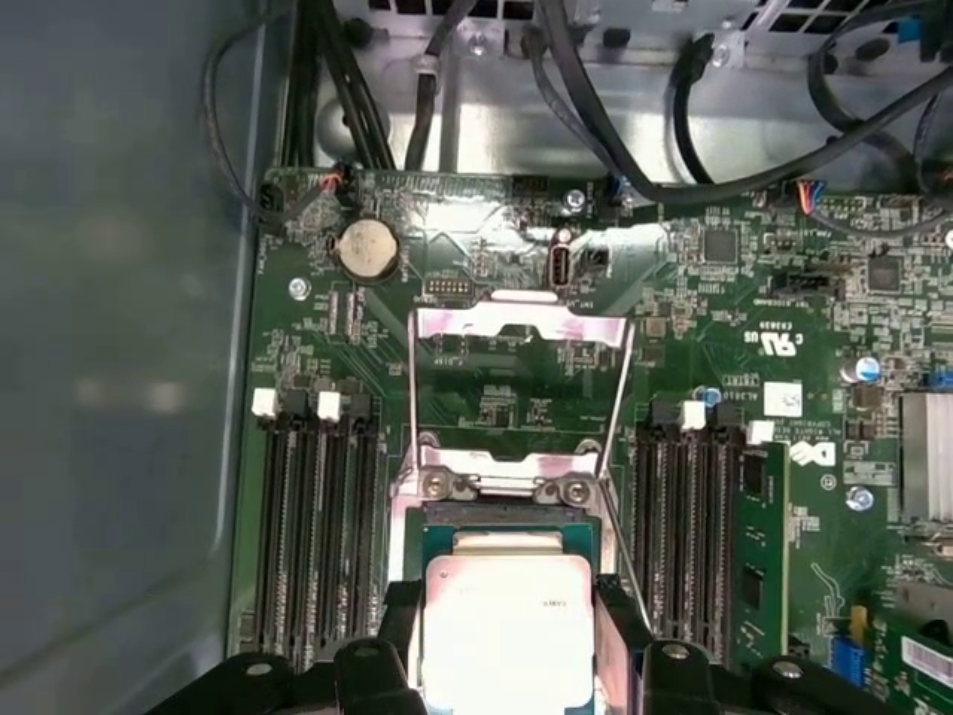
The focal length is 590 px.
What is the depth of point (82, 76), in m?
0.12
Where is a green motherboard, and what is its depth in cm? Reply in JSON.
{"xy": [766, 525], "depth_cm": 17.5}
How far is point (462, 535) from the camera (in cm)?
15.3
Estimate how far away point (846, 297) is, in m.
0.20
